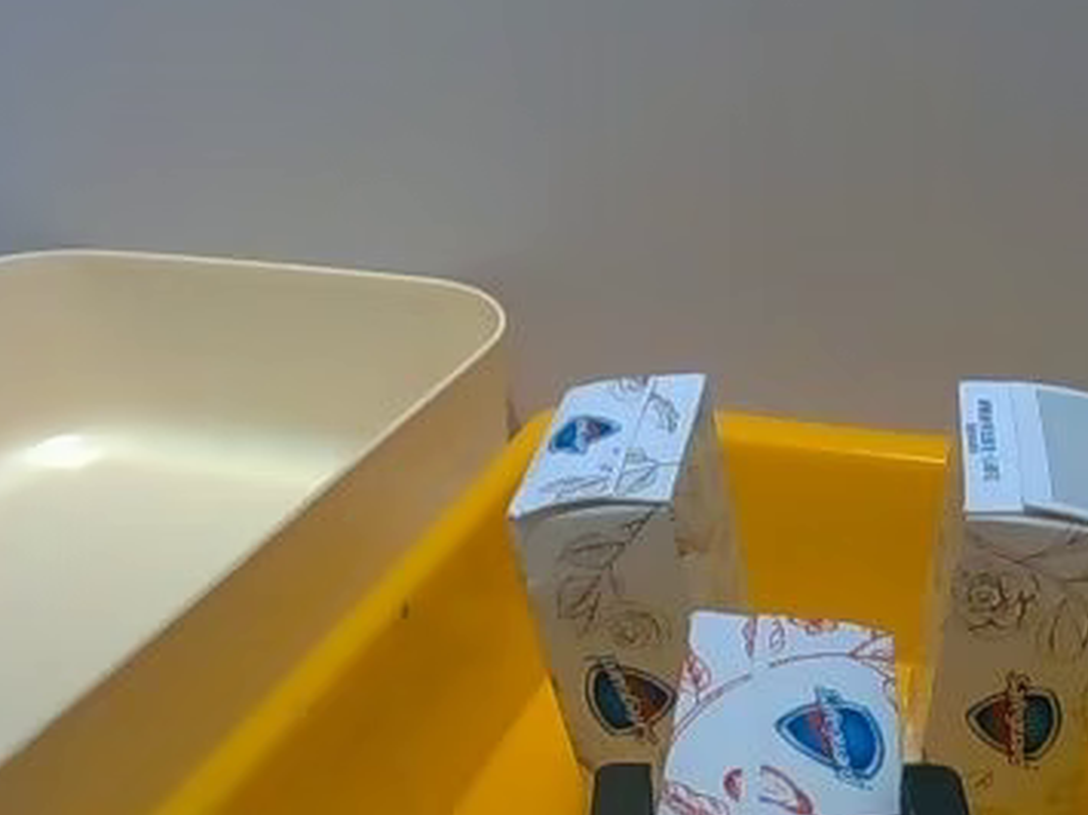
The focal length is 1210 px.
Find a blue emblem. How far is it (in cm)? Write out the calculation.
Pixel: (832, 730)
Edges: (801, 708), (882, 764)
Span in the image = √((882 - 801)² + (764 - 708)²) = 98 px
Physical span ≈ 1.4 cm
Distance = focal length · physical span / span in the image = 1210 · 1.4 / 98 = 17.3 cm
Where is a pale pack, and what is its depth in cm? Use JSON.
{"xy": [620, 516], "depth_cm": 23.7}
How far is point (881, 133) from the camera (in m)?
0.35
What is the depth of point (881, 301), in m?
0.38
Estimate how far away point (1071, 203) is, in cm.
34.4
